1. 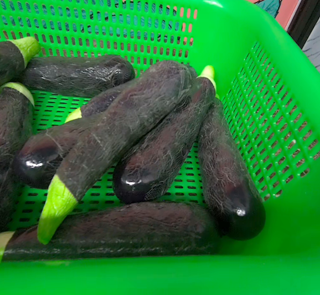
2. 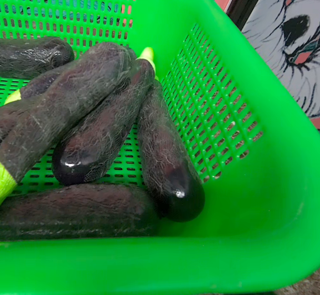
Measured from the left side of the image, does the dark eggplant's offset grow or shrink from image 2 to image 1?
grow
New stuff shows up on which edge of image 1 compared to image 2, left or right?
left
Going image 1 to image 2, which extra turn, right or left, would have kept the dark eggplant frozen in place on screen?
left
